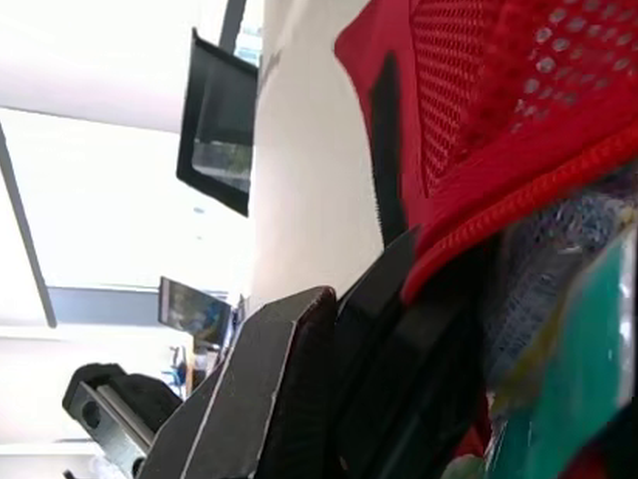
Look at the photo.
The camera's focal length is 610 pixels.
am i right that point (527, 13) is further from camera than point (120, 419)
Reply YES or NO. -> NO.
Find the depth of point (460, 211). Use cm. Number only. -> 8.4
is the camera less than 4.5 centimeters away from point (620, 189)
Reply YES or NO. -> NO.
